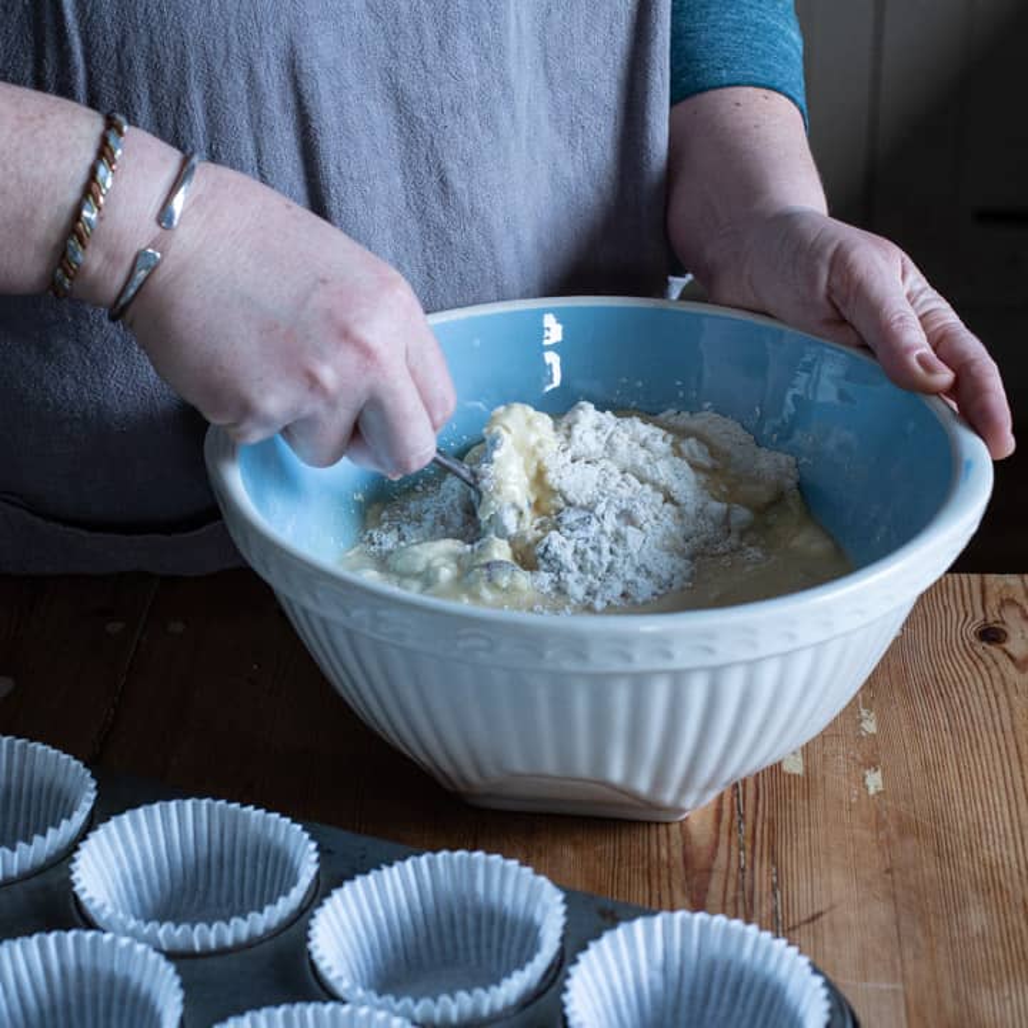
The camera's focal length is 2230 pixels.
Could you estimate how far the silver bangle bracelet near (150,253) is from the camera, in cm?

approx. 70.1 centimeters

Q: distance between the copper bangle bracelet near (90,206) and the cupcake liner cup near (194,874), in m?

approx. 0.216 meters

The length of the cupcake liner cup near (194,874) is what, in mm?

approx. 77 millimeters

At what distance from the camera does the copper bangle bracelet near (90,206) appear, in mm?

approx. 696 millimeters

